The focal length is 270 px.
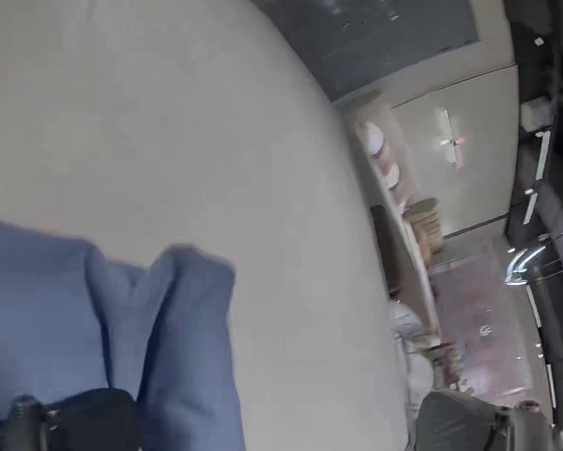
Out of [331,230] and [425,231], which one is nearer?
[331,230]

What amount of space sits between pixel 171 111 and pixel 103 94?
0.224 ft

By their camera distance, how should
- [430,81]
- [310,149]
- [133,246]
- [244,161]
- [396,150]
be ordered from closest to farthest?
[133,246], [244,161], [310,149], [430,81], [396,150]

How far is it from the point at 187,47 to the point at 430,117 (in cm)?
354.5

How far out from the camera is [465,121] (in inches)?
116.09

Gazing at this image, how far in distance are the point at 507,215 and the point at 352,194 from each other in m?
5.942

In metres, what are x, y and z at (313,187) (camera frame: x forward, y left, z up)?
(0.480, -0.056, 0.068)

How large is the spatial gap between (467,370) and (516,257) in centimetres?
440.2

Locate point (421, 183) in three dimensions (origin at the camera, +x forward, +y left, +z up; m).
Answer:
(3.944, -2.214, 0.720)

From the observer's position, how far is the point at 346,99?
288.2cm

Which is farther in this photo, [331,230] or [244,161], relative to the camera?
[331,230]

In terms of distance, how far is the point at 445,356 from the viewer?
18.228 ft

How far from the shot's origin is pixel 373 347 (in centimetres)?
48.9

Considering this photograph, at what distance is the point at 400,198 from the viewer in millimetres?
3386

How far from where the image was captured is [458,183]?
3908 mm

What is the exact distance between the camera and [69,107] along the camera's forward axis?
0.434 feet

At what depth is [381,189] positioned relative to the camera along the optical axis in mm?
2116

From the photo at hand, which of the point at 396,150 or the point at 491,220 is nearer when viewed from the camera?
the point at 396,150

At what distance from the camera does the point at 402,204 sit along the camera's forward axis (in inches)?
138.20

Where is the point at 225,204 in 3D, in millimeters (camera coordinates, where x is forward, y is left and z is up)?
(241, 50, 19)

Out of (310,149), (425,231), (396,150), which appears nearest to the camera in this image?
(310,149)

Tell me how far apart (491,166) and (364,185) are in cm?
311.7

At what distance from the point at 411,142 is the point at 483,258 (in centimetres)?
429.8
